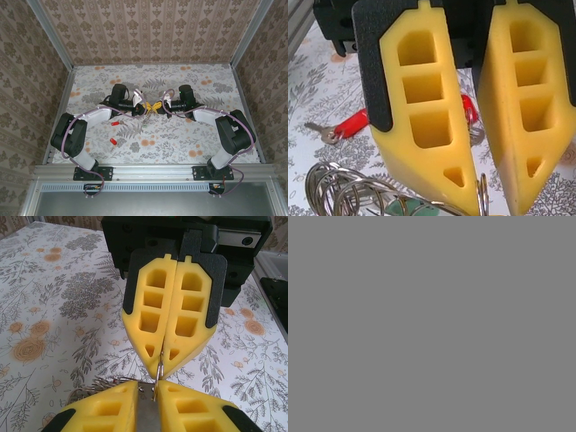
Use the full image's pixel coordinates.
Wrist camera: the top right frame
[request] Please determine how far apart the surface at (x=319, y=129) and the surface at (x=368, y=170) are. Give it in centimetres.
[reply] 8.9 centimetres
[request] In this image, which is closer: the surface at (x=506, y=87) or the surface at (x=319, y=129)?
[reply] the surface at (x=506, y=87)
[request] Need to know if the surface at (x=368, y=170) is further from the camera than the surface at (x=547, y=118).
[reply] yes
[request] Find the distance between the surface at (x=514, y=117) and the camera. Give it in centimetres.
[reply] 9.7 centimetres
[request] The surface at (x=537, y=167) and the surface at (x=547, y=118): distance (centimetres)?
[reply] 1.6 centimetres
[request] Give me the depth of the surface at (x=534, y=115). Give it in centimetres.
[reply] 10.4 centimetres
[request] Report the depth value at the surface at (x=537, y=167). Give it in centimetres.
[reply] 9.7 centimetres
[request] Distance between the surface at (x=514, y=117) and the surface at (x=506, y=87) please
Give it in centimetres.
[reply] 0.9 centimetres
